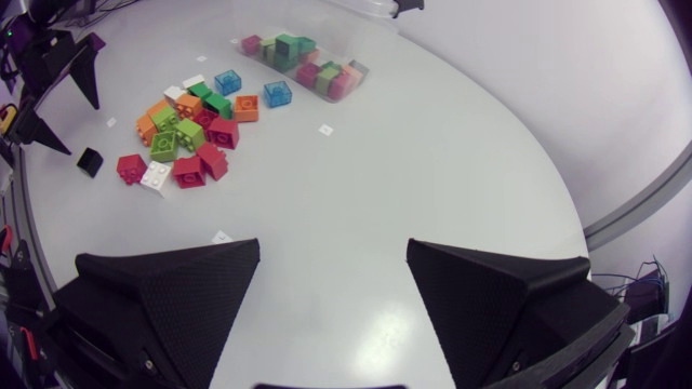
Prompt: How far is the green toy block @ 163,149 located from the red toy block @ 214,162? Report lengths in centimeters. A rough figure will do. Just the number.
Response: 8

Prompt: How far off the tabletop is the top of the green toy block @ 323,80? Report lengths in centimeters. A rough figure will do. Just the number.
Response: 6

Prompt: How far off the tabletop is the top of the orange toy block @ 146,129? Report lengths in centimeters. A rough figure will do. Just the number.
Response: 3

